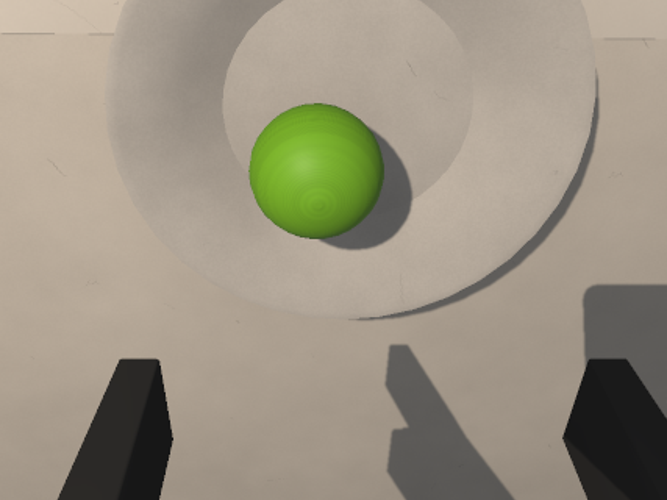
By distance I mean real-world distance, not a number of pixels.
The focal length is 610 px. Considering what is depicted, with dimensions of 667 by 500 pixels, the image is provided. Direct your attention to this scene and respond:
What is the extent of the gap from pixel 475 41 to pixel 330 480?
0.709 feet

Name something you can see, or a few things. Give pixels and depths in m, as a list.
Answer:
- ball (316,171): 0.162 m
- plate (370,36): 0.179 m

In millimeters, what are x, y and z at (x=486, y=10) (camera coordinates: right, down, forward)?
(44, -69, 171)

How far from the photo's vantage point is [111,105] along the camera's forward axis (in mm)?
171

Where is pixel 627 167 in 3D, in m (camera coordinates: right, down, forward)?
(0.103, -0.029, 0.214)

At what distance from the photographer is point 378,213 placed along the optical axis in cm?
21.5

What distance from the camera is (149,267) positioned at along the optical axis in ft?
0.750

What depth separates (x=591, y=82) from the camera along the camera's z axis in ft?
0.571

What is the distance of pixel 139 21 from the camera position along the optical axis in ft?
0.523

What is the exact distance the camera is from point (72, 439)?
27.9 centimetres

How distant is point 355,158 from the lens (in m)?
0.165

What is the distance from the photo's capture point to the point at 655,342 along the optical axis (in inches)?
10.32
